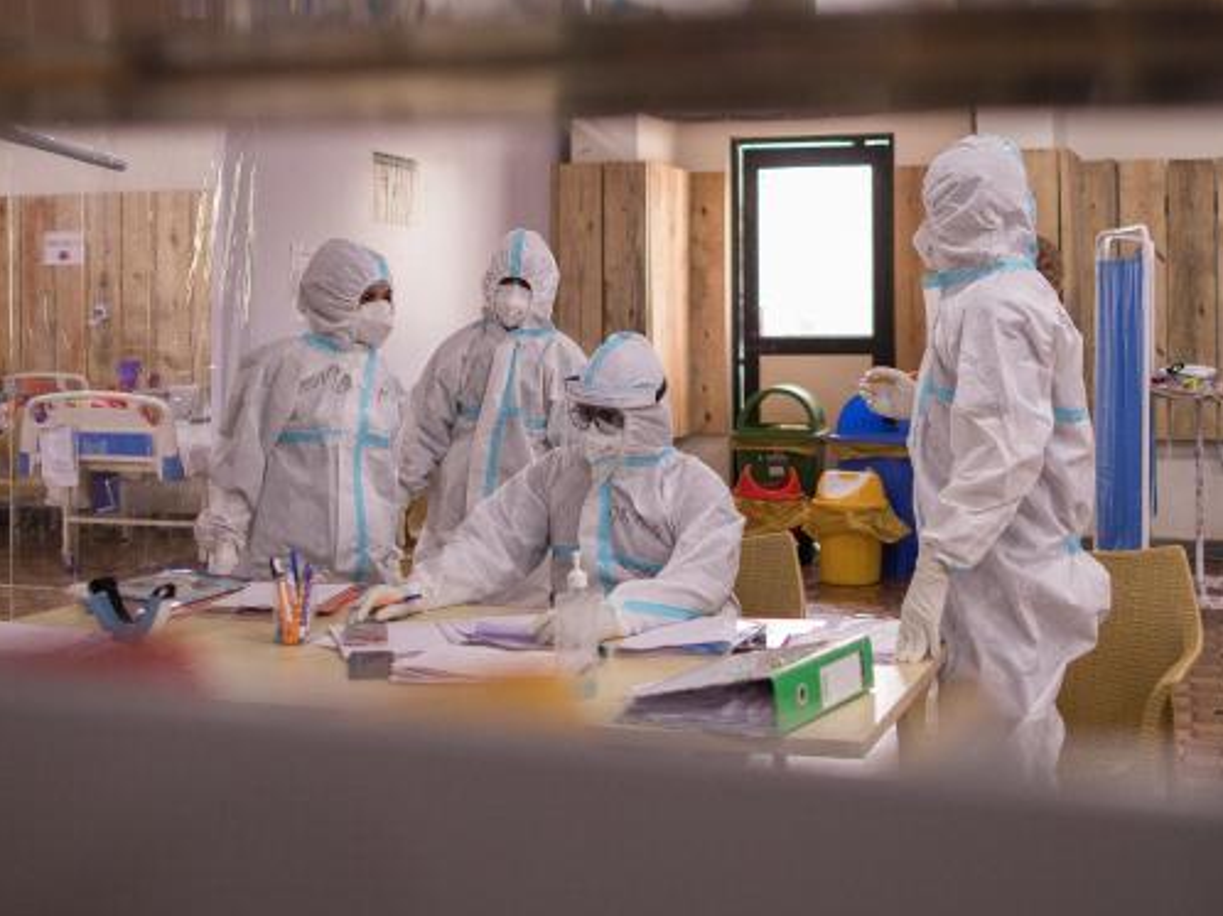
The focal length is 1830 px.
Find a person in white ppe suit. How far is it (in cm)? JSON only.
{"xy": [1000, 455], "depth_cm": 378.7}
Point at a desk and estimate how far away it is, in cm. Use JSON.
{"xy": [617, 679], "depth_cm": 316.5}
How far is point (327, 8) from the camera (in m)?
1.309
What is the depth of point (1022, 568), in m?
3.836
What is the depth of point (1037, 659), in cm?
382.9
